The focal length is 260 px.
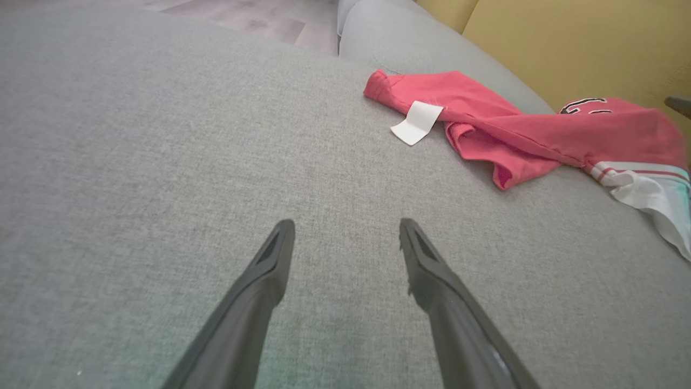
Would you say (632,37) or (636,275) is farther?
(632,37)

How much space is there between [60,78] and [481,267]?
0.30 metres

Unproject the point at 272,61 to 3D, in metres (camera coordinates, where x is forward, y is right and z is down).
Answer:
(0.269, -0.075, -0.150)

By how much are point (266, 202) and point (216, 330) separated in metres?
0.09

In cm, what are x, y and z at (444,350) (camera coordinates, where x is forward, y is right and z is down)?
(6.7, 2.5, 3.7)

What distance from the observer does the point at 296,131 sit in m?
0.19

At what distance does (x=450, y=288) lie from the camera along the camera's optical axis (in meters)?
0.07

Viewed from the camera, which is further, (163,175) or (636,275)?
(636,275)

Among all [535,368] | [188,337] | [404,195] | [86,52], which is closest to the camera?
[188,337]

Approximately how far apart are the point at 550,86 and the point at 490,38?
1.711 ft

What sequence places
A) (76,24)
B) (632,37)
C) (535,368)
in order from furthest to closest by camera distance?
(632,37) → (76,24) → (535,368)

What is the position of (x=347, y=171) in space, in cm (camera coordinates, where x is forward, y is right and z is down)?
(17.7, 0.2, -2.4)

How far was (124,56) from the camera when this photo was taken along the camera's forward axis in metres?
0.21

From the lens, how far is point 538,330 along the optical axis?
0.466 feet

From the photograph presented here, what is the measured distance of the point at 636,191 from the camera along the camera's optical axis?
0.26 m

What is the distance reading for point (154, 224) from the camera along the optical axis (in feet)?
0.40

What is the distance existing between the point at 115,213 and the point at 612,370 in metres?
0.27

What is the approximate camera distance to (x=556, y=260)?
177 millimetres

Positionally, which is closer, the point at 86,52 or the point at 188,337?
the point at 188,337

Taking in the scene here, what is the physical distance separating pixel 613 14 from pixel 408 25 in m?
0.54

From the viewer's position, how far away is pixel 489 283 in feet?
0.49

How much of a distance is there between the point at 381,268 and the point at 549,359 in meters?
0.10

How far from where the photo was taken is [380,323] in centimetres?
12.3
